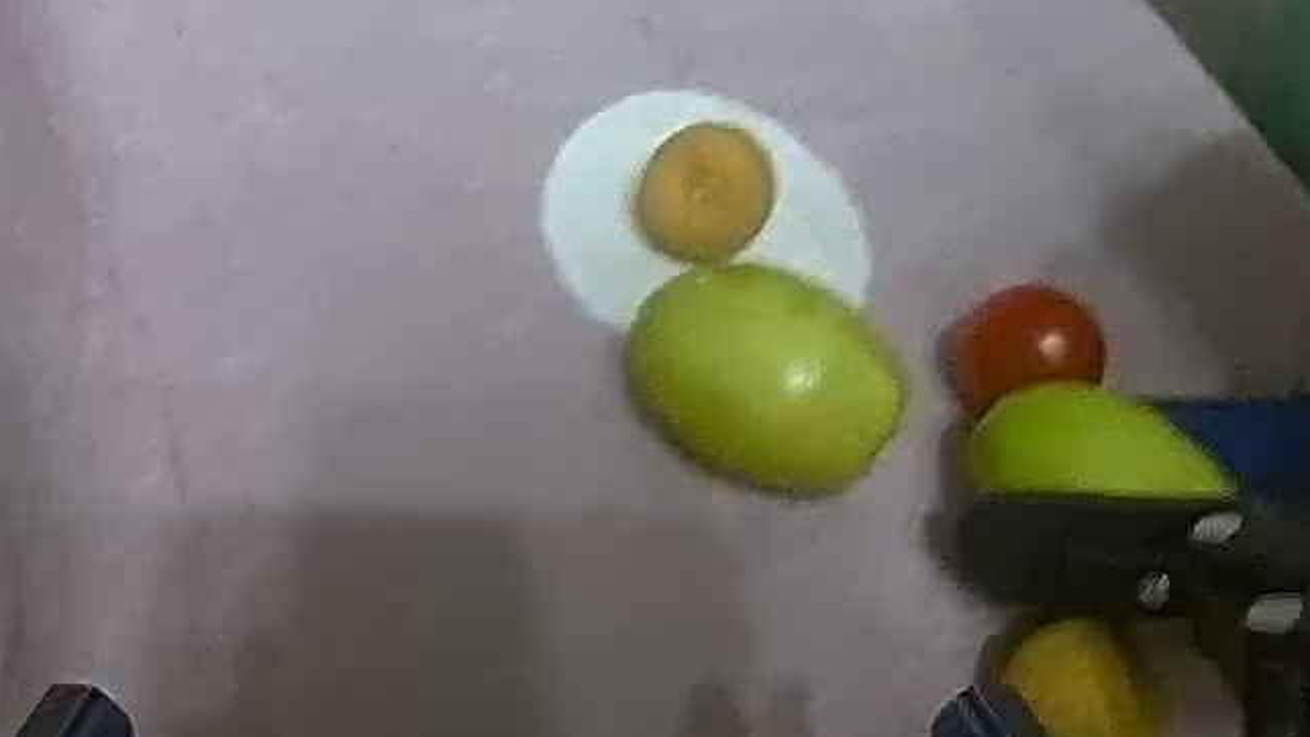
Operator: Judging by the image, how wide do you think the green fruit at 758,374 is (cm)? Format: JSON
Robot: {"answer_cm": 4.5}
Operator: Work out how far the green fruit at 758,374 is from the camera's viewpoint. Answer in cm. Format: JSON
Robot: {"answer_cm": 19.5}
